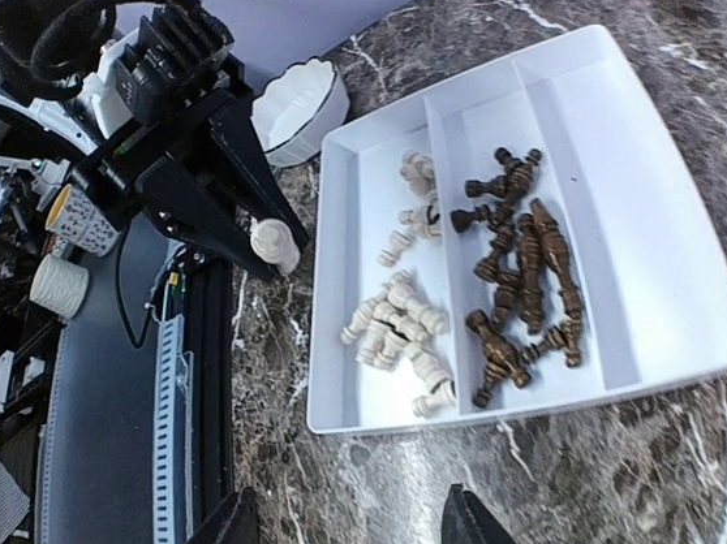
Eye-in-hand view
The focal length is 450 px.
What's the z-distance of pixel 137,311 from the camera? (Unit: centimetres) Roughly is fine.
55 centimetres
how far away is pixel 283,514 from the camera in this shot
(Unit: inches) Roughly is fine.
12 inches
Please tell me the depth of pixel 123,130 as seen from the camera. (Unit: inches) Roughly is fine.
7 inches
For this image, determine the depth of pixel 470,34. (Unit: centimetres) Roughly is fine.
41 centimetres
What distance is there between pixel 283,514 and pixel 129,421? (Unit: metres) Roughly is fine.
0.27 metres
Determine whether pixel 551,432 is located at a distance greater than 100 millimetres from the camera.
yes
